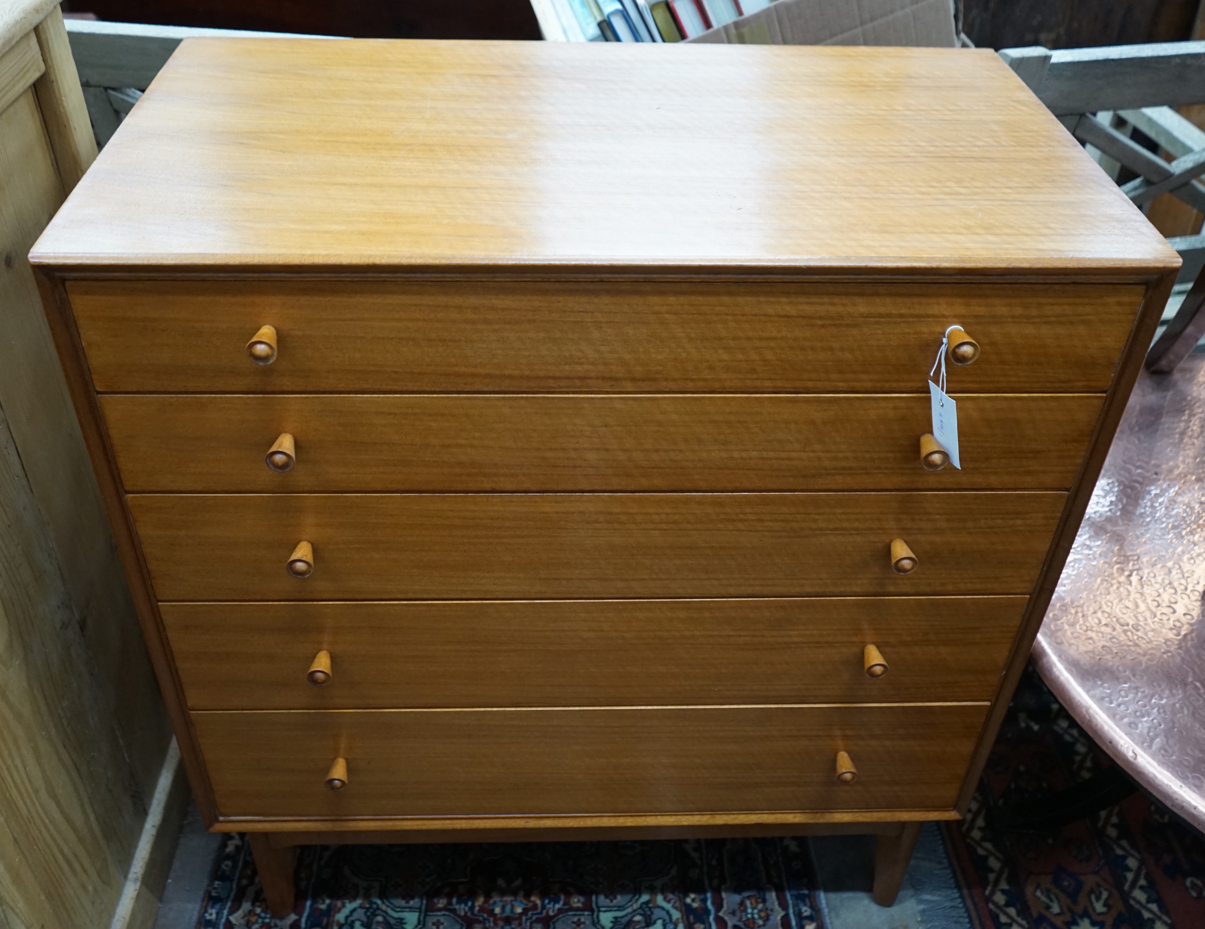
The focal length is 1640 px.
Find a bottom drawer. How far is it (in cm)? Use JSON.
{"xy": [589, 758], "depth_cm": 167.5}
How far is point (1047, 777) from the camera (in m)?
2.097
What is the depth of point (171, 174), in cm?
138.3
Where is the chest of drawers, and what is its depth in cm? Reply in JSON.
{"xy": [589, 428], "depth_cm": 141.2}
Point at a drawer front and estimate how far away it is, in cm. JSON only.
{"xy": [597, 337], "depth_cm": 135.6}
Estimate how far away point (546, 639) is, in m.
1.566
